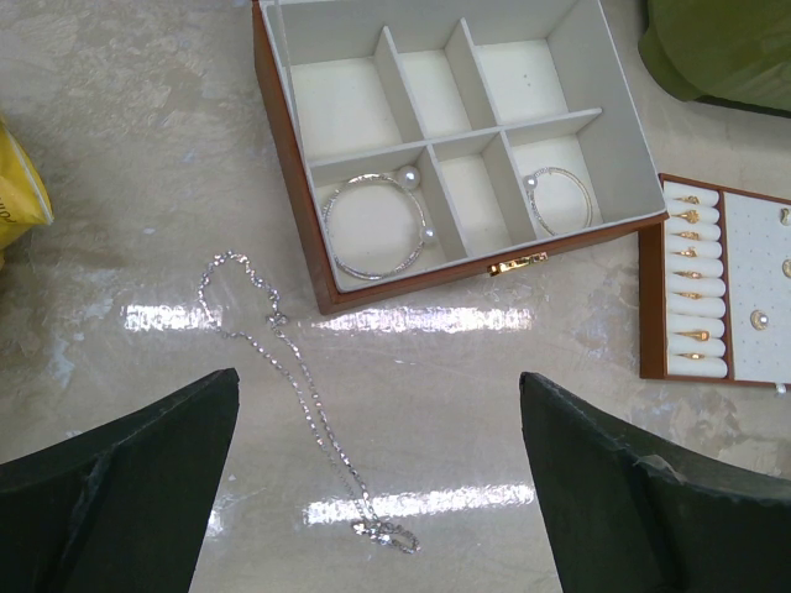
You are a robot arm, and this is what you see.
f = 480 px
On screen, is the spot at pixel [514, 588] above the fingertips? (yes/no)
No.
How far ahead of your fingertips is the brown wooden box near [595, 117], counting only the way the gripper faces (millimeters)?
Around 244 mm forward.
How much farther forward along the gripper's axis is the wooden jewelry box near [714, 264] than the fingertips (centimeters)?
Looks like 18.0 cm.
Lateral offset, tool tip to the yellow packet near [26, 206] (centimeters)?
That's 15.4 cm to the left.
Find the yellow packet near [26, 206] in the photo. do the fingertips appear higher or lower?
The fingertips are lower in the photo.
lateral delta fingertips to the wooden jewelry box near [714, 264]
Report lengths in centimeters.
Looks like 24.7 cm to the right.
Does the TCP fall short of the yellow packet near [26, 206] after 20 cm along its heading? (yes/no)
no
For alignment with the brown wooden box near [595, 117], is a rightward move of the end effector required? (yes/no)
yes
